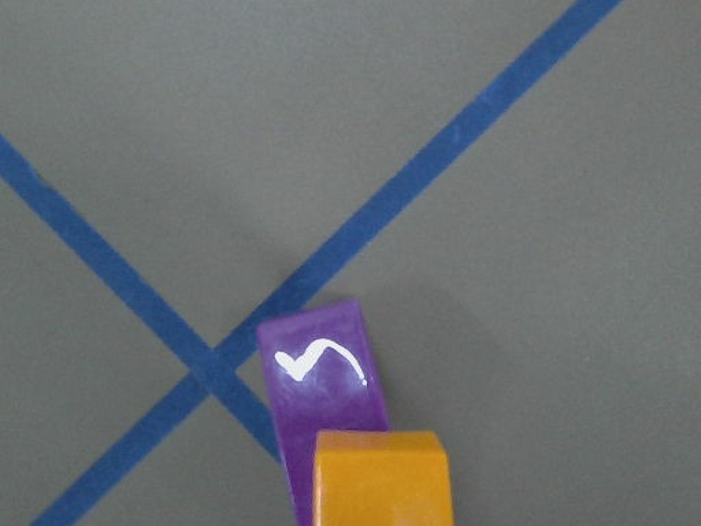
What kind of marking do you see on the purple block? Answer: A white squiggle, a bit like a check mark
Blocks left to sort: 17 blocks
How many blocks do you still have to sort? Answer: 17 blocks
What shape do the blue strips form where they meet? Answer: They form a cross, like an X.
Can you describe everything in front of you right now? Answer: I see a plain grey surface with two blue strips running diagonally across it. A purple block with a white mark sits near where the strips meet, and an orange block at the bottom edge of the view covers part of it.
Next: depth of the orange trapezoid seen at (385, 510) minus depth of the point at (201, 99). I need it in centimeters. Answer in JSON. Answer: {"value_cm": -5.9}
